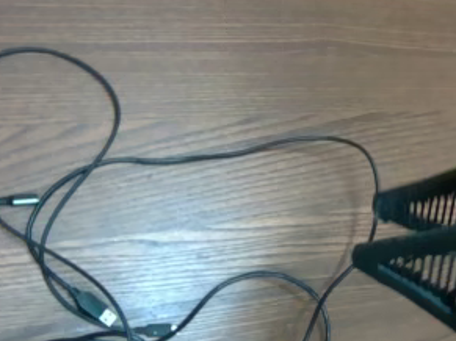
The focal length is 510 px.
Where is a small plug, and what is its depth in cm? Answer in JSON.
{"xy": [91, 305], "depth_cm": 47.0}
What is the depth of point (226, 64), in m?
0.585
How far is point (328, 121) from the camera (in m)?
0.616
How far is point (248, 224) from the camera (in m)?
0.548
